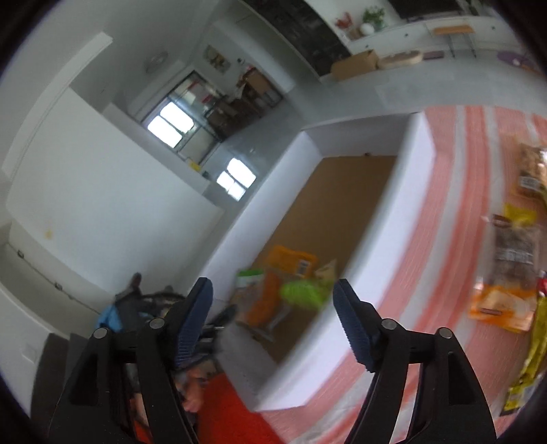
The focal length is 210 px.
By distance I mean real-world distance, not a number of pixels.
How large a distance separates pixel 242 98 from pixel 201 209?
9.086 feet

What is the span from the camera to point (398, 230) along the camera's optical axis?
0.697 ft

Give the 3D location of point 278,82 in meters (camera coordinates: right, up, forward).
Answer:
(0.143, 2.860, 3.508)

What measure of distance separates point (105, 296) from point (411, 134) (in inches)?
101.00

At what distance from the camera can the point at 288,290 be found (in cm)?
31.1

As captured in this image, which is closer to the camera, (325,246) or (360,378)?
(360,378)

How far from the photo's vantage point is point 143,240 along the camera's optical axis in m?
1.728

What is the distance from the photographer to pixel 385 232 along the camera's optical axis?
19.2cm

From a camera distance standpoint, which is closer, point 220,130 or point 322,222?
point 322,222

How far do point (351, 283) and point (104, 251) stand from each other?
2195 millimetres

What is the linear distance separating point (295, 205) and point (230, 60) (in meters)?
4.495

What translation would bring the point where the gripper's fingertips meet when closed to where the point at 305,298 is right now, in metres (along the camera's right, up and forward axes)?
(0.048, -0.066, 0.157)

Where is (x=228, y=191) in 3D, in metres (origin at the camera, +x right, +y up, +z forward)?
(-0.519, 0.431, 2.537)

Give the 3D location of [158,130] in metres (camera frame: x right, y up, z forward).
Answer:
(-2.518, 2.136, 3.894)

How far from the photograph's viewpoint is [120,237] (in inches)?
63.52

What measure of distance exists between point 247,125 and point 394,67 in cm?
318.5

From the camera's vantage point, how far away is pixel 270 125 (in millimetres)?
2999

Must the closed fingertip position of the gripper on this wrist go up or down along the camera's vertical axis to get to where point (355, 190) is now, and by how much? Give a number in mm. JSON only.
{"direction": "up", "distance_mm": 101}

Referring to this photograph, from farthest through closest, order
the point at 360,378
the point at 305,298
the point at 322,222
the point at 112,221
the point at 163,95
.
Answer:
the point at 163,95
the point at 112,221
the point at 322,222
the point at 305,298
the point at 360,378

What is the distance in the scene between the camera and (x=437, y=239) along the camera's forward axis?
214 mm

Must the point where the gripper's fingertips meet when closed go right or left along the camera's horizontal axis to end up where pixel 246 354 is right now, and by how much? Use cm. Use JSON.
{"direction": "left", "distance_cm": 3.9}

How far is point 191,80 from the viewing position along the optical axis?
392.8 centimetres

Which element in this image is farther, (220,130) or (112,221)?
(220,130)

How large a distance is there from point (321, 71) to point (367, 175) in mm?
3201

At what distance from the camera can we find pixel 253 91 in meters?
3.406

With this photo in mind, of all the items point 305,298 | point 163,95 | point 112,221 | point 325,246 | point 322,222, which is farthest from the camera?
point 163,95

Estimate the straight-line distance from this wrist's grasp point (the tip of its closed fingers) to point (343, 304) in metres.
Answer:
0.048
